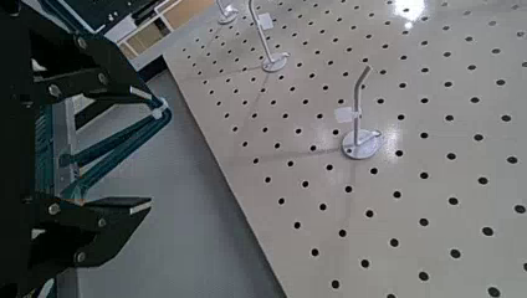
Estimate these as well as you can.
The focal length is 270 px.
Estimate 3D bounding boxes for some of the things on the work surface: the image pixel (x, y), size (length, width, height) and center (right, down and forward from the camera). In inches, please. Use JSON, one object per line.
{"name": "metal peg hook", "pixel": [359, 143], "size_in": [3.4, 1.3, 0.9], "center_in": [4.1, -1.3, 10.4]}

